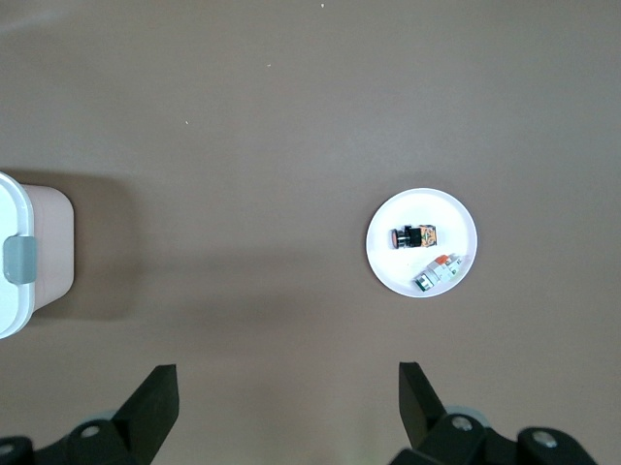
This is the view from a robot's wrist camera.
> Judging by the image, how wide do you think the plate is? Use meters. Roughly is fine. Answer in a sentence.
The true width of the plate is 0.19 m.
> How far off is the plate from whoever took this picture? Use meters. Roughly is fine. Answer in a sentence.
The distance from the camera to the plate is 0.63 m.
